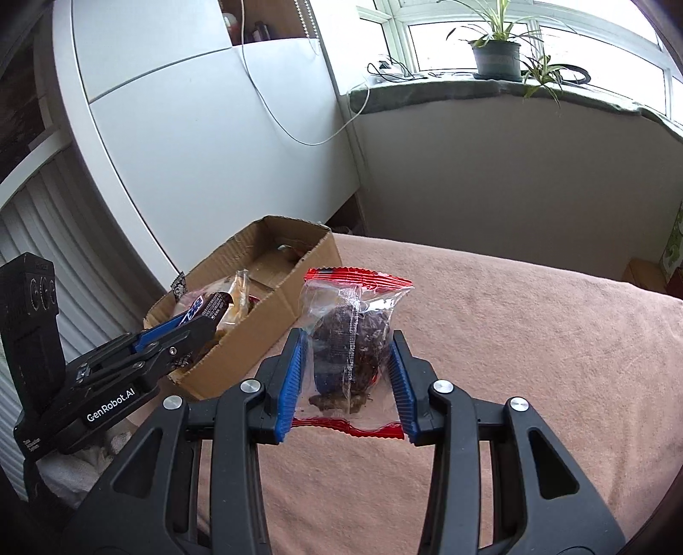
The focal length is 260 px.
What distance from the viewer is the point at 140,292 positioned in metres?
0.43

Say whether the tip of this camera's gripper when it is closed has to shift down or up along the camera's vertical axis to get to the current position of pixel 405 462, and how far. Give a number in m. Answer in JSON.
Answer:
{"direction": "down", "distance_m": 0.116}

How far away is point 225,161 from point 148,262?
23.2cm

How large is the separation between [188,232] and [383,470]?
44.4 cm

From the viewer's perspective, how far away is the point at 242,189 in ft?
1.57

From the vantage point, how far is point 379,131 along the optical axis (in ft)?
2.22

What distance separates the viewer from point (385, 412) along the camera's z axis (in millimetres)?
99

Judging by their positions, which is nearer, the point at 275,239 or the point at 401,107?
the point at 275,239

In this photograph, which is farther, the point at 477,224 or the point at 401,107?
the point at 477,224

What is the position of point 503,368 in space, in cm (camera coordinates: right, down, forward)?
(14.7, 9.1, 19.6)

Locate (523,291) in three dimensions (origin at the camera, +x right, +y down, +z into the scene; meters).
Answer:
(0.204, 0.024, 0.247)

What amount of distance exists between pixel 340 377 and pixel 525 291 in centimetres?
25.7

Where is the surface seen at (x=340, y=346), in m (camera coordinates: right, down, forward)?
(-0.001, 0.029, 0.099)

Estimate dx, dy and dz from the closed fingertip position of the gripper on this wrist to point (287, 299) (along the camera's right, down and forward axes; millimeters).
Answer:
(-62, -5, 153)

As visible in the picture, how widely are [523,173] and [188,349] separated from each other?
29.44 inches

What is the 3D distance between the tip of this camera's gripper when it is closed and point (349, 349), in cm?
3.3

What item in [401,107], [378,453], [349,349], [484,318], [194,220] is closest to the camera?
[349,349]

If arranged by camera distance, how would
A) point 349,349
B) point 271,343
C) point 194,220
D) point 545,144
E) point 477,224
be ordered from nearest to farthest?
point 349,349, point 271,343, point 194,220, point 545,144, point 477,224

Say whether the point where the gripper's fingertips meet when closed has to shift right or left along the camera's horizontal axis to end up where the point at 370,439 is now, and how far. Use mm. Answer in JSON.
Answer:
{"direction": "right", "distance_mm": 22}

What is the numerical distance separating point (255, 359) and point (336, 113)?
0.69m

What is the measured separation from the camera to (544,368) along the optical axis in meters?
0.18

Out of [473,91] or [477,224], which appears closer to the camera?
[473,91]

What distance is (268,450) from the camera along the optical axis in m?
0.19

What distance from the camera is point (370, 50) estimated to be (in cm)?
72.7

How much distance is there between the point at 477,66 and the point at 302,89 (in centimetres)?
47.7

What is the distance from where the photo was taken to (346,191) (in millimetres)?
796

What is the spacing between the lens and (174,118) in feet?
1.04
